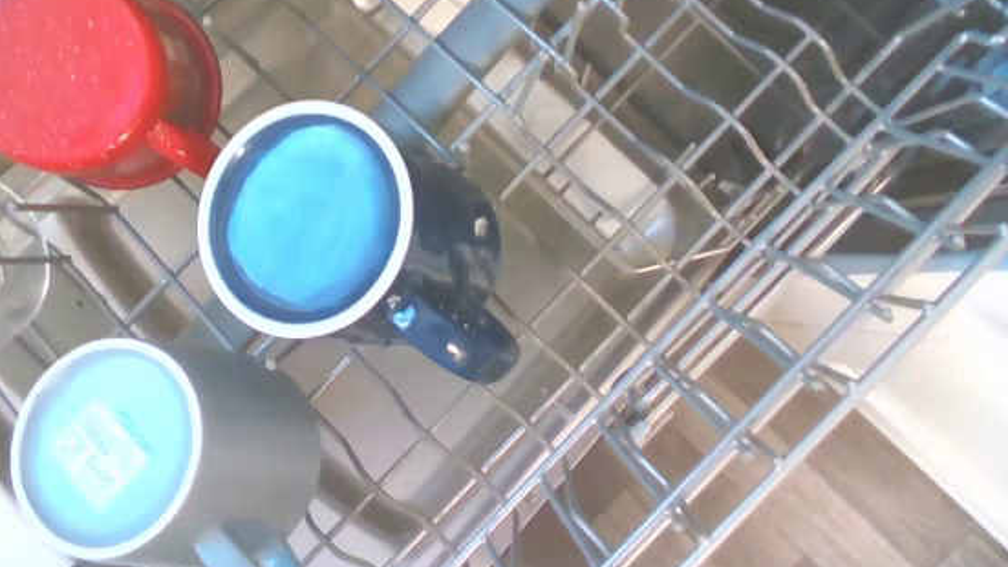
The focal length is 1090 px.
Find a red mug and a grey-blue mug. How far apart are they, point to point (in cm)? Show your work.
Red mug: at (85, 81), depth ≈ 41.1 cm
Grey-blue mug: at (158, 456), depth ≈ 37.4 cm
Offset in the image plane ≈ 13.6 cm
Depth offset = 41.1 - 37.4 = 3.7 cm
Straight-line distance = sqrt(offset in the image plane^2 + depth offset^2) = sqrt(13.6^2 + 3.7^2) = 14.1 cm
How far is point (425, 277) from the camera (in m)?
0.385
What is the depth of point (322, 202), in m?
0.381
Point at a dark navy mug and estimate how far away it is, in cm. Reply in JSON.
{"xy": [341, 236], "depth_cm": 37.7}
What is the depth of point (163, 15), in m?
0.435
